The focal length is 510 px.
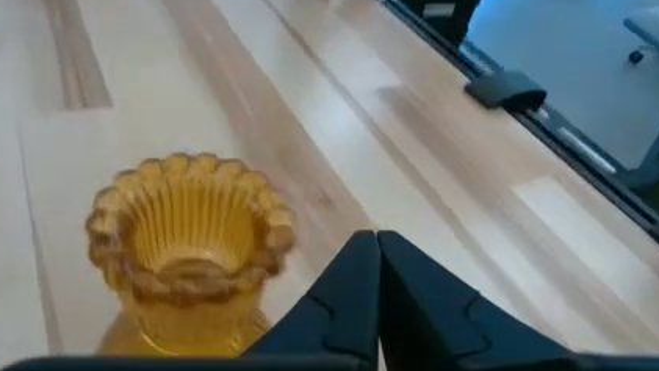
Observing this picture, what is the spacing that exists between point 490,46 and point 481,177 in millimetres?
2463

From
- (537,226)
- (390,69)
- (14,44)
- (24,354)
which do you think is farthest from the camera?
(390,69)

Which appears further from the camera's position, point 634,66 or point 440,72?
point 634,66

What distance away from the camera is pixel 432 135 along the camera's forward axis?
1.015 feet

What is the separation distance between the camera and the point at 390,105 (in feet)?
1.066

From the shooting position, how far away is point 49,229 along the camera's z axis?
20.7 cm

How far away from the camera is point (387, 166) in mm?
279

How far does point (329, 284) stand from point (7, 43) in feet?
1.017

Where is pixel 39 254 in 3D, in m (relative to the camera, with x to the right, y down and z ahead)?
(-0.113, 0.027, 0.198)

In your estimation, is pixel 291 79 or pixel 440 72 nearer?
pixel 291 79

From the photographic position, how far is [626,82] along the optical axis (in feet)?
8.159

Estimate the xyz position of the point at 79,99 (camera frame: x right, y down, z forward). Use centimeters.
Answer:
(-13.5, -4.7, 27.2)

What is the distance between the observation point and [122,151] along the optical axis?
0.249 metres

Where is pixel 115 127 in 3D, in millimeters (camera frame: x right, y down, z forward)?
(-111, -30, 260)

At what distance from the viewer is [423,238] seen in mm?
243

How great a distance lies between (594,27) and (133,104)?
3234 millimetres

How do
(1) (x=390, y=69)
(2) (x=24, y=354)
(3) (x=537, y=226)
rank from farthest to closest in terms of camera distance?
(1) (x=390, y=69) → (3) (x=537, y=226) → (2) (x=24, y=354)

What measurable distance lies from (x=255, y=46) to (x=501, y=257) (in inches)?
8.51

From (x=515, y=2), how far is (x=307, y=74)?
10.075 feet

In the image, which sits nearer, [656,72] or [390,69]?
[390,69]

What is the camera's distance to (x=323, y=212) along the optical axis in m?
0.244

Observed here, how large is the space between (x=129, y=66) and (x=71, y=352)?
7.34 inches

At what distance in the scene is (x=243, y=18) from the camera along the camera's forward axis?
0.380m
